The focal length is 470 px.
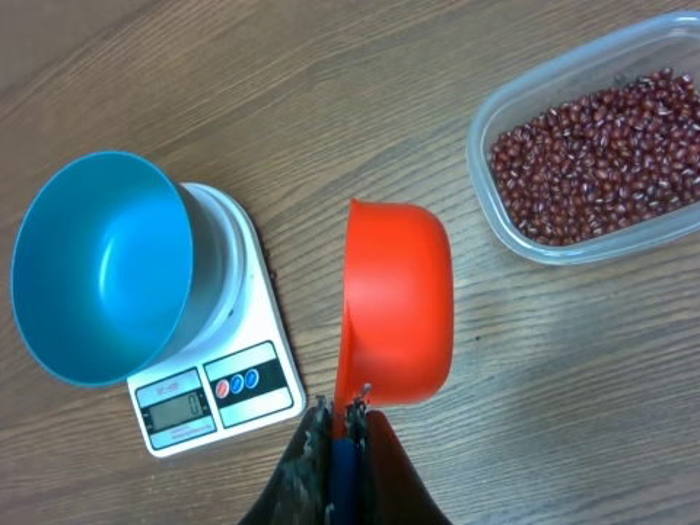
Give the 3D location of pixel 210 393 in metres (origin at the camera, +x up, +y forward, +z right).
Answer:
(-0.107, 0.389, -0.114)

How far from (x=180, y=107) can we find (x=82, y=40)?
16.1cm

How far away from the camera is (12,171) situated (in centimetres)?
52.7

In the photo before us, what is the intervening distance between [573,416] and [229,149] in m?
0.353

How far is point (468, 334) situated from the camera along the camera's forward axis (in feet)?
1.133

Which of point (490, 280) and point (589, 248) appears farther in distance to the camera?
point (490, 280)

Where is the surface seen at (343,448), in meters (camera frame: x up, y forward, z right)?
(-0.029, 0.075, -0.001)

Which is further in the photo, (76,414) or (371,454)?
(76,414)

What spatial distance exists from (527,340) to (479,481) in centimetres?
10.5

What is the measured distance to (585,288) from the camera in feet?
1.059

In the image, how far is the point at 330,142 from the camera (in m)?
0.401

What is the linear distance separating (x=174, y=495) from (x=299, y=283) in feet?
0.705

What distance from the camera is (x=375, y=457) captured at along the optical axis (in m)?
0.071

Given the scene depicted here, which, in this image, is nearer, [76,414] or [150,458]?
[150,458]

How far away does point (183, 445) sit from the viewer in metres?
0.397

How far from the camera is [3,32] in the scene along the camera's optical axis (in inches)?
18.78

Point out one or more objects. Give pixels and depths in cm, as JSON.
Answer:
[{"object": "orange scoop", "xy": [394, 298], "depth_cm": 10.7}]

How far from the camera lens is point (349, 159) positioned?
1.289 ft
